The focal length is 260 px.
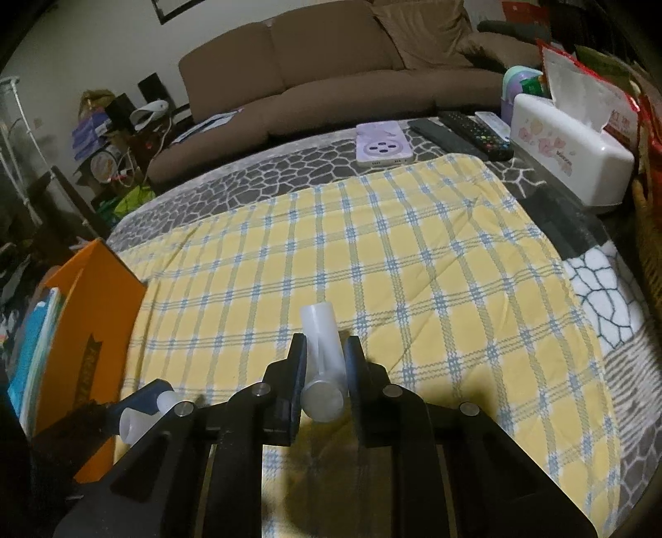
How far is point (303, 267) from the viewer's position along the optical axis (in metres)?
0.216

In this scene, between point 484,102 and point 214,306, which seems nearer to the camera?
point 214,306

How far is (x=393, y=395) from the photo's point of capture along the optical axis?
0.076 m

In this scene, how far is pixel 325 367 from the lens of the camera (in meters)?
0.111

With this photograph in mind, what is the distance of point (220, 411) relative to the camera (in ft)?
0.228

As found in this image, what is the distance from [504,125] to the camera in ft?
0.953

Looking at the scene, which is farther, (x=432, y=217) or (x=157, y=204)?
(x=157, y=204)

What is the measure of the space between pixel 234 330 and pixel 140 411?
10.2cm

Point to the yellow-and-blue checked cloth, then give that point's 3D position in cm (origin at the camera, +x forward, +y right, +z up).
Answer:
[414,257], at (19.1, 7.0, 1.4)

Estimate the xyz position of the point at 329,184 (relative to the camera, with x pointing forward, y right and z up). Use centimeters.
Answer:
(28.9, 0.5, 10.7)

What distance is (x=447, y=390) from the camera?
0.125m

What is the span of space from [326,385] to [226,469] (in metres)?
0.061

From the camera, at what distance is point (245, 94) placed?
1.077 metres

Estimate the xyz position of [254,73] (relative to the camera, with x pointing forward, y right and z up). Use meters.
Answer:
(1.008, -0.378, 1.073)

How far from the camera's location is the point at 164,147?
92.3 cm

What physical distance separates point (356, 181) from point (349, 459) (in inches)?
10.56

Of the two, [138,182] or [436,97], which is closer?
[436,97]

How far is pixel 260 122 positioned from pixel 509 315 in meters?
0.937
